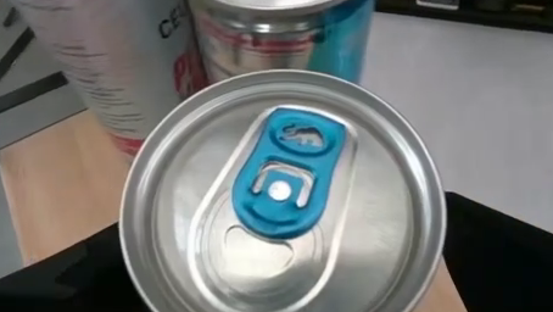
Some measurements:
Say the depth of the point at (481, 6).

471 mm

Which of the point at (0, 49) and the can @ (281, 219) is at the greater distance from the camera?

the point at (0, 49)

The point at (485, 256) — depth?

85 mm

Can you see whether the point at (150, 37) or the point at (161, 141) is farther from the camera?

the point at (150, 37)

